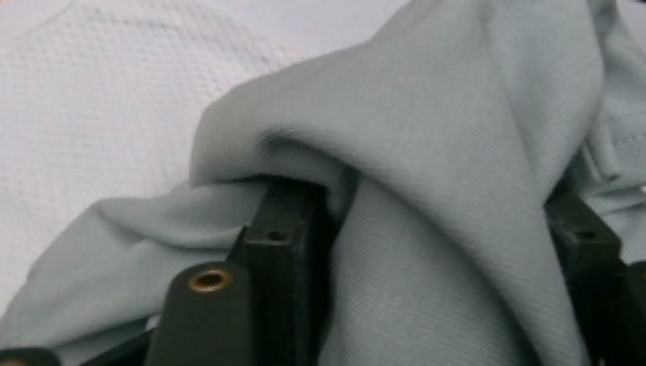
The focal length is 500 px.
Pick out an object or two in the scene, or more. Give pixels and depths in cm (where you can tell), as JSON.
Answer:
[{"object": "crumpled pale grey garment", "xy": [469, 126], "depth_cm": 7.6}, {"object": "white mesh cloth", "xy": [17, 151]}]

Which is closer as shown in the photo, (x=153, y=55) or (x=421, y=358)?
(x=421, y=358)

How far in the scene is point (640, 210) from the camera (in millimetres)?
120

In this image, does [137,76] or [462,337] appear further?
[137,76]

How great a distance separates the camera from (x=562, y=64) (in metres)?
0.084

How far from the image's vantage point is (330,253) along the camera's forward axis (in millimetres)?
89

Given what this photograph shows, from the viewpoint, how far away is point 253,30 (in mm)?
287

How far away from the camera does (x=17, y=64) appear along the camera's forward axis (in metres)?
0.280

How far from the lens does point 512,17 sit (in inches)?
3.36

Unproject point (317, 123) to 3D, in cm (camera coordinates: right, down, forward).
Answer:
(-0.1, -0.9, 7.8)

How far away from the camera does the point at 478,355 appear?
0.073 metres

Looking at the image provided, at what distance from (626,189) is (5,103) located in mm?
281

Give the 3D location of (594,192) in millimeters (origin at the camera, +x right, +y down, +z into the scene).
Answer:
(64, 2, 111)

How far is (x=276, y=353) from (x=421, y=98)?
0.158 feet

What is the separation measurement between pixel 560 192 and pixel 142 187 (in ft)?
0.594

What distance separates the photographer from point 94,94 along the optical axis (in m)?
0.262

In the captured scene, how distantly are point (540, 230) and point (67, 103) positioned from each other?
0.252 metres

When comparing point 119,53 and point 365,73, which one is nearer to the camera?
point 365,73
